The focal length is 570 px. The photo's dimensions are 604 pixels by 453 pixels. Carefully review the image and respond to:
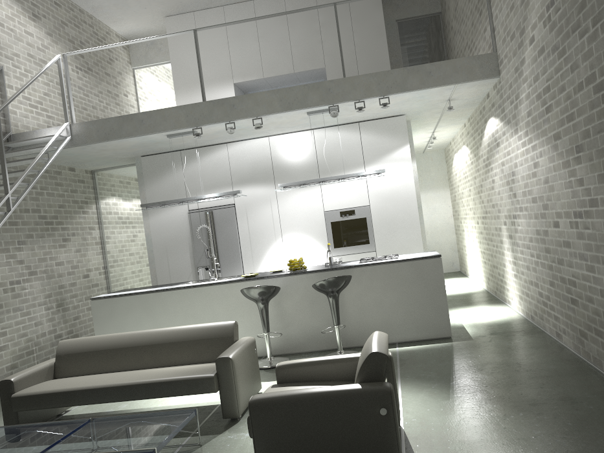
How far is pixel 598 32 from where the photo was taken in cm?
383

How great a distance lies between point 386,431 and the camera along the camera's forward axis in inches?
124

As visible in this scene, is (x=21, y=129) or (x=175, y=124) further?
(x=21, y=129)

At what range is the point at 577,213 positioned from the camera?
4.73 meters

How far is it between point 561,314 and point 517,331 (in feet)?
3.31

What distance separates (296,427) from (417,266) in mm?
3786

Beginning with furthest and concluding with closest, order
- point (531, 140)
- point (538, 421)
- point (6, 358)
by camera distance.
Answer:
point (6, 358), point (531, 140), point (538, 421)

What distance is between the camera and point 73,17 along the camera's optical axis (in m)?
10.1

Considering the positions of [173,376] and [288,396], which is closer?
[288,396]

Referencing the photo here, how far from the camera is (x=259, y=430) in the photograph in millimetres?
3262

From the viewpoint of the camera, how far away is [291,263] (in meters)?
7.19

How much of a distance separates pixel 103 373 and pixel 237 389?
5.07 ft

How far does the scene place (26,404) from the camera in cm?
483

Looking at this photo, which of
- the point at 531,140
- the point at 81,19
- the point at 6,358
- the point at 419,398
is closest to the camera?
the point at 419,398

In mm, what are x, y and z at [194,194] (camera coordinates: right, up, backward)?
(-1690, 504, -9064)

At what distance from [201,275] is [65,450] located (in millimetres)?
5465

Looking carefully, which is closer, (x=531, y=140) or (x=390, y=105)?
(x=531, y=140)

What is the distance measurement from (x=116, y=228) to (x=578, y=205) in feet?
25.0

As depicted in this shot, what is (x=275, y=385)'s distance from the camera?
13.1 ft

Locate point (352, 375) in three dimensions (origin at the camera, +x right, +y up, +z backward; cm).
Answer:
(35, -103, -398)

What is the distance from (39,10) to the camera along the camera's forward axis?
29.9 feet

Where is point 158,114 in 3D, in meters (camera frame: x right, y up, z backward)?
(-1.88, 1.46, -7.57)

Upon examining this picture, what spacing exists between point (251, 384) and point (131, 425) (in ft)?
4.13
